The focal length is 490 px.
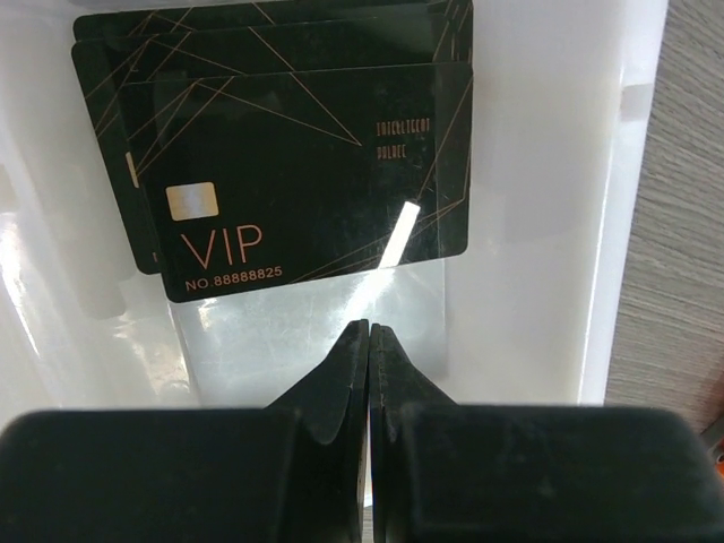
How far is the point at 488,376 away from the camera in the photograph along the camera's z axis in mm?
174

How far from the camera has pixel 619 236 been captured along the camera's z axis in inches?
4.17

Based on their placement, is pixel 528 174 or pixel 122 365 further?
pixel 122 365

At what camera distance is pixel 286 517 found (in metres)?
0.036

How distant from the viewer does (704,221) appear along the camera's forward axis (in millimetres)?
218

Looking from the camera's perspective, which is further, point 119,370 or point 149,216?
point 119,370

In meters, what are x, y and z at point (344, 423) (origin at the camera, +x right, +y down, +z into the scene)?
(-0.003, 0.023, 0.073)

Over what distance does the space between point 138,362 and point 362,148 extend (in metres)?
0.109

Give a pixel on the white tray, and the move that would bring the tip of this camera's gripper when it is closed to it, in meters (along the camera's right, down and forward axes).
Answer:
(531, 227), offset (0.043, -0.030, -0.024)

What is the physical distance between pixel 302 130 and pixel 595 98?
6.5 cm

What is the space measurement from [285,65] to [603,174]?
74 millimetres

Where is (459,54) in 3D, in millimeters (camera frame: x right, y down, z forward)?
(25, -55, 124)

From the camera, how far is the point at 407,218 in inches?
5.37

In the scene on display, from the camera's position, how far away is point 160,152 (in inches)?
4.44

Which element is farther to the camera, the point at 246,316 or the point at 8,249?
the point at 246,316

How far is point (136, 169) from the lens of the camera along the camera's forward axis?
0.113m

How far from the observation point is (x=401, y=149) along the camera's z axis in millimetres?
127

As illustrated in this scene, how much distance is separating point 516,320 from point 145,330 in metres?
0.120

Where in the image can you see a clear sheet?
(269, 339)
